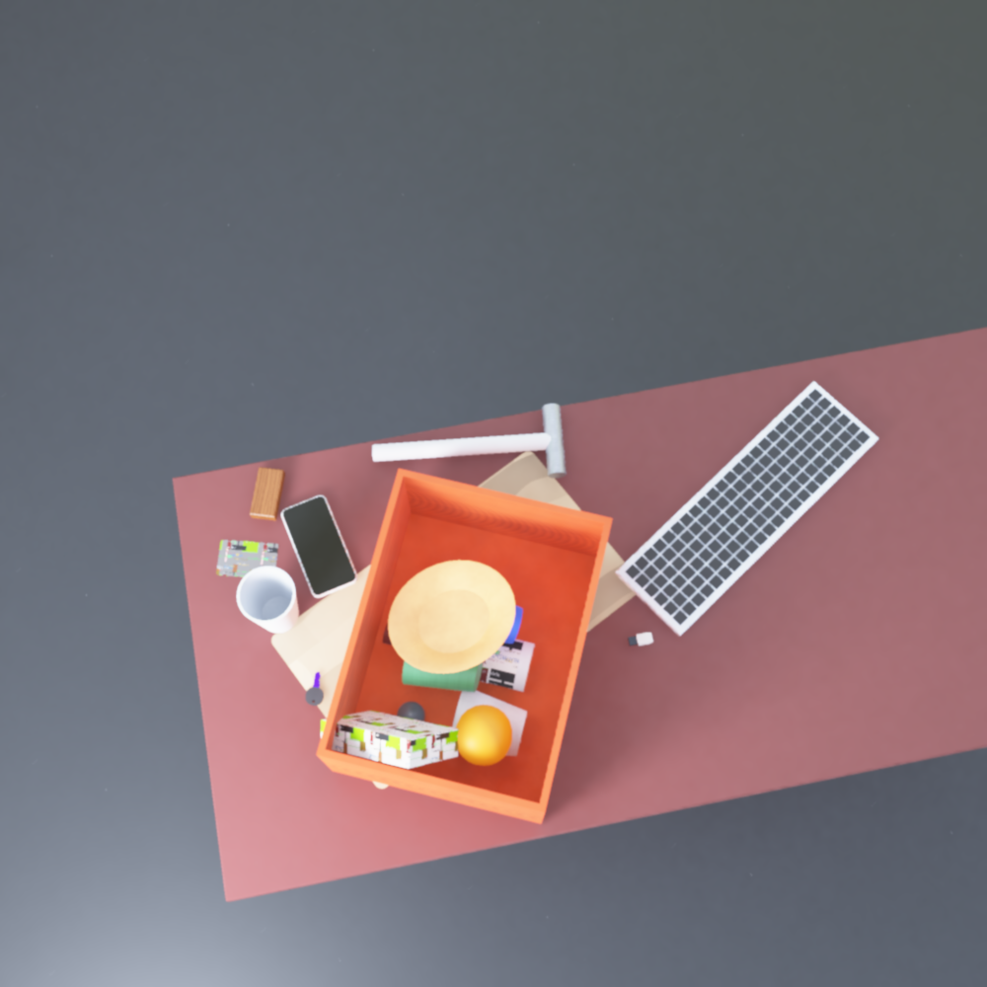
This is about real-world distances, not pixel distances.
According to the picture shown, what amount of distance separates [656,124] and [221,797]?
1878 mm

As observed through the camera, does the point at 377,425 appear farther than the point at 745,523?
Yes

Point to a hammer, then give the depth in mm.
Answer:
(489, 445), 1978 mm

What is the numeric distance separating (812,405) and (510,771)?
0.71 meters

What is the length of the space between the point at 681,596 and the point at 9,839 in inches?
56.27

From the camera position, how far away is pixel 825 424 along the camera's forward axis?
1.99 meters

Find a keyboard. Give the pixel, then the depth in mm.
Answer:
[745, 507], 1955 mm

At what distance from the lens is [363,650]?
5.970 ft

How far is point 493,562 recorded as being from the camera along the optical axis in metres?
1.94

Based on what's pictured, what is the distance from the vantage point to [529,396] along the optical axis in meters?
2.80

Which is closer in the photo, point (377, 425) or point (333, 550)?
point (333, 550)

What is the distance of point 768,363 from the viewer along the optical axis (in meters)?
2.82

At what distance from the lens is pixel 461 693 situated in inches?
70.92

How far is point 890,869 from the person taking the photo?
8.161 ft

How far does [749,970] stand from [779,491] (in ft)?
3.28

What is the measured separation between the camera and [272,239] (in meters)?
2.92

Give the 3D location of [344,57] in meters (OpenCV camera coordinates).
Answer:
(-0.345, -1.013, 3.074)

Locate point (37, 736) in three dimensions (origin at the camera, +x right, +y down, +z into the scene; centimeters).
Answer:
(-88.7, 47.4, 257.5)

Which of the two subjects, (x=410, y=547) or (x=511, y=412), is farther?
(x=511, y=412)
